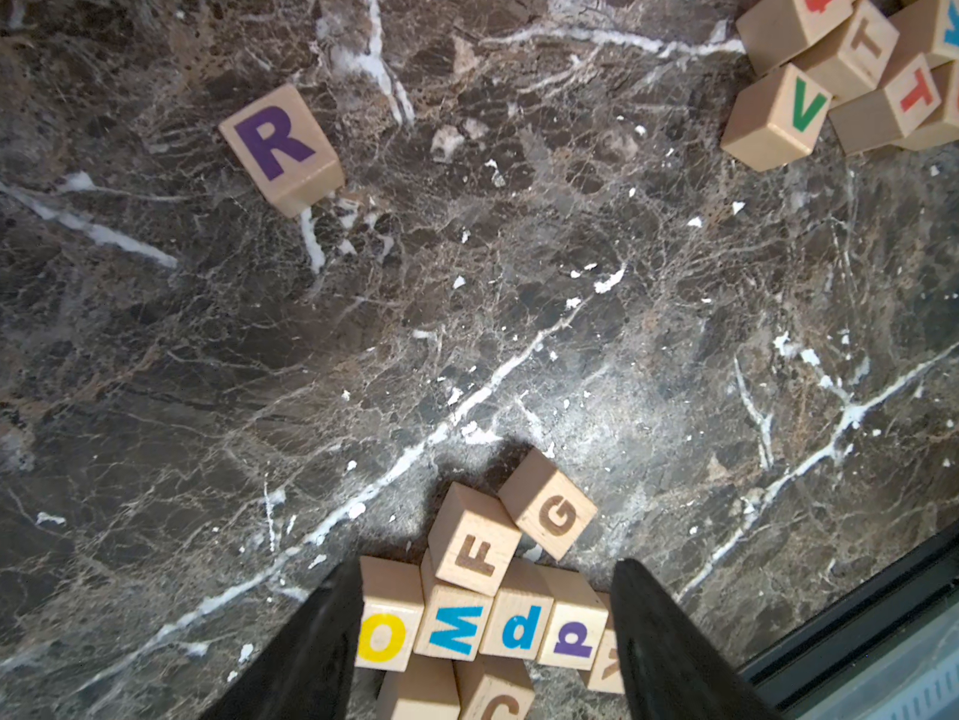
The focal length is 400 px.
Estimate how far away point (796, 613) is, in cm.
26.5
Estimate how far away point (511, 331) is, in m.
0.20
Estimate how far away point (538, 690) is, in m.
0.22
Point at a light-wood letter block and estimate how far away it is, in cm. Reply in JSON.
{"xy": [273, 133], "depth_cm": 14.2}
